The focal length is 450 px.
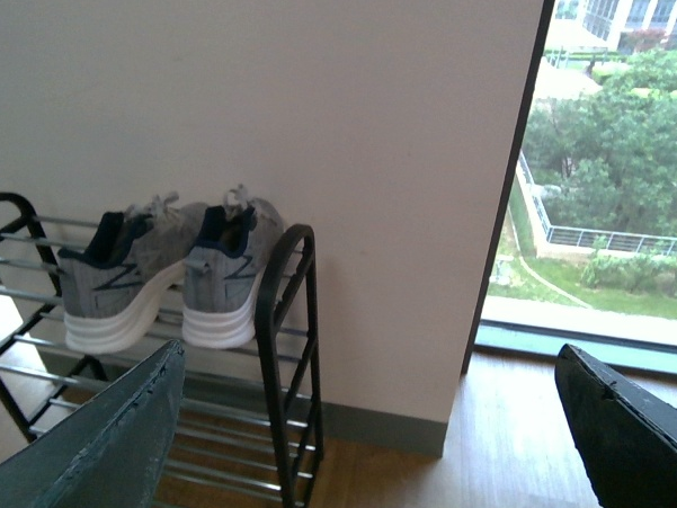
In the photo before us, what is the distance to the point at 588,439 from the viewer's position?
0.290 feet

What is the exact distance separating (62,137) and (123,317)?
264 millimetres

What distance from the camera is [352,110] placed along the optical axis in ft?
1.556

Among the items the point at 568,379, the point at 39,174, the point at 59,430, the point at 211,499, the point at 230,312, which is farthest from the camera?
the point at 211,499

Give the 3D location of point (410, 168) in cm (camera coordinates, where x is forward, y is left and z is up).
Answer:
(49.8, -8.0, 9.5)

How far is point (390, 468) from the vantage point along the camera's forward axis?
843 mm

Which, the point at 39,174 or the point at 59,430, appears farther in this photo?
the point at 39,174

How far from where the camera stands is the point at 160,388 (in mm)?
85

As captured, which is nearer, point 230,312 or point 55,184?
point 230,312

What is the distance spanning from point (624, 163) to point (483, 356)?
527 millimetres

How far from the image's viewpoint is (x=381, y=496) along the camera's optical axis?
0.802 m

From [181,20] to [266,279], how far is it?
288 millimetres

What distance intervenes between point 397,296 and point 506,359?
647mm

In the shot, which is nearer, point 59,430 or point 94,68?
point 59,430

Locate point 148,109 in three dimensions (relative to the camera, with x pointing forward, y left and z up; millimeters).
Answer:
(507, 217, 165)

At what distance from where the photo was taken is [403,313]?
0.605 metres

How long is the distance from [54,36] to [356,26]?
1.083ft

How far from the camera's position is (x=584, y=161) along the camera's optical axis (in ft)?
3.034

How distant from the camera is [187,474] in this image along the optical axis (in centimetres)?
81.1

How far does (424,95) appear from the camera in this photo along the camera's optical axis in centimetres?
45.6

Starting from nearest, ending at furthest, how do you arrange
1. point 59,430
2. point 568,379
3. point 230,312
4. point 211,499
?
point 59,430 → point 568,379 → point 230,312 → point 211,499

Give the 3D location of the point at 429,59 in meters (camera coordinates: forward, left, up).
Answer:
(0.438, -0.089, 0.191)

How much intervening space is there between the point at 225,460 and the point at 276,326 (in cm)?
55.9
